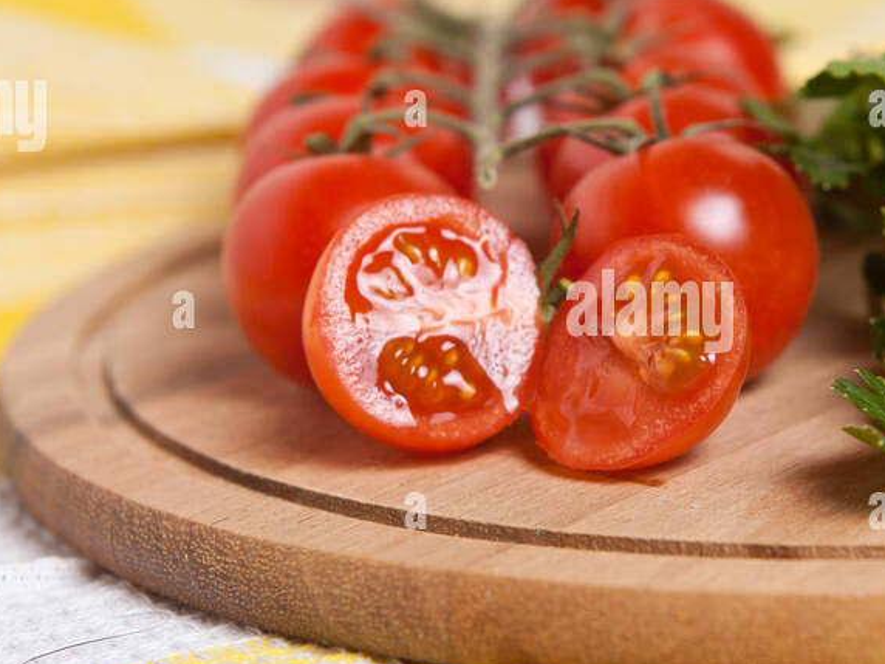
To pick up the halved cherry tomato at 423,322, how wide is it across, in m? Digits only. 0.029
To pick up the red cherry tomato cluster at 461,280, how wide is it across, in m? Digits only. 0.074
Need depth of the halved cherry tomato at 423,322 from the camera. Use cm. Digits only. 40.3
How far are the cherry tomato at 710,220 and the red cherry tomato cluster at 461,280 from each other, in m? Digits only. 0.034
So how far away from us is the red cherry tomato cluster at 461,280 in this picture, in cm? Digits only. 40.5
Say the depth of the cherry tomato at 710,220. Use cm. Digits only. 41.6
